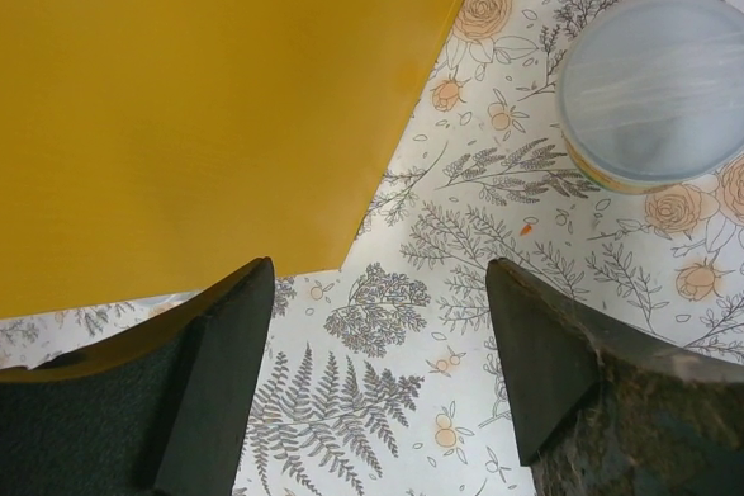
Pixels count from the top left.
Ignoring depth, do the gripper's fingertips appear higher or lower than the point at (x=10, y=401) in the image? higher
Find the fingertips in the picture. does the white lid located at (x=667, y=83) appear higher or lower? higher
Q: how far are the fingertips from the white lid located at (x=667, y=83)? about 0.134 m
